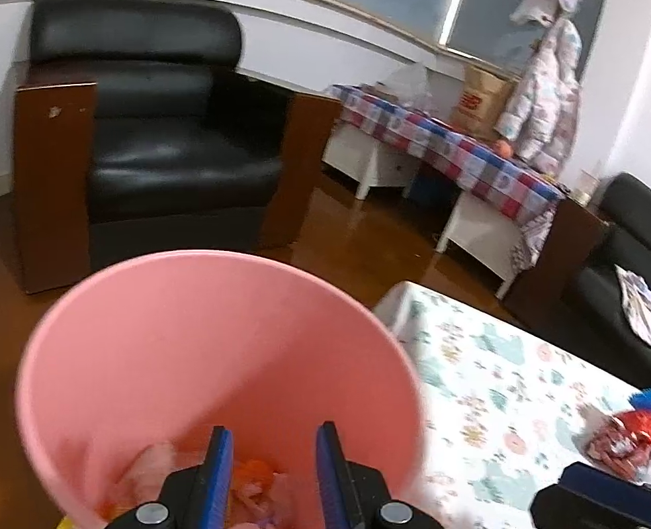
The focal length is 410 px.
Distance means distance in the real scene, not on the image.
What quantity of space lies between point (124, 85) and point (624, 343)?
1.86 metres

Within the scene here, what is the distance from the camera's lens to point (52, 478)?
4.56 inches

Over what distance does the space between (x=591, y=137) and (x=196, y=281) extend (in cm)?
209.3

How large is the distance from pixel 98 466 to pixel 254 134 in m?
1.12

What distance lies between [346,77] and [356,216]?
2.706 feet

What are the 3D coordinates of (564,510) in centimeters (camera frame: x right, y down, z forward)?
(9.2, 8.3, 11.0)

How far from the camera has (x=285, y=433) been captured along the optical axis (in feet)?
1.08

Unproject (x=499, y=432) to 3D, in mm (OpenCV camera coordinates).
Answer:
(139, 122, 277)

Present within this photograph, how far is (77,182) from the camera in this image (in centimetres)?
78.4

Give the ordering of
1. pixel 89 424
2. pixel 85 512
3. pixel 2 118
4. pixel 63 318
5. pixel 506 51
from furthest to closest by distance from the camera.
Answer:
pixel 506 51, pixel 2 118, pixel 89 424, pixel 63 318, pixel 85 512

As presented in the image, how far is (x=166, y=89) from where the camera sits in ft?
3.96

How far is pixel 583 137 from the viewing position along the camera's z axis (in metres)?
1.67

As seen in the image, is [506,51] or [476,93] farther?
[506,51]

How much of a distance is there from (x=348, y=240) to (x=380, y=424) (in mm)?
1424

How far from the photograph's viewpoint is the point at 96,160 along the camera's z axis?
820mm

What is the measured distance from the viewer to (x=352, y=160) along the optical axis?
2105 mm

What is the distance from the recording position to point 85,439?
0.21 meters

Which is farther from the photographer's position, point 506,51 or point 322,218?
point 506,51

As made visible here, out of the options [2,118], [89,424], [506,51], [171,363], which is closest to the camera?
[89,424]

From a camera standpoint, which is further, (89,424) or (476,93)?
(476,93)

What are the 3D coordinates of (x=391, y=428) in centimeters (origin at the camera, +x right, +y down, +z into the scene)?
(4.1, 9.6, 22.8)

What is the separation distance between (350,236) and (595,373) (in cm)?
132.8

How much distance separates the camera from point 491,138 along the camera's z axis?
5.909 feet
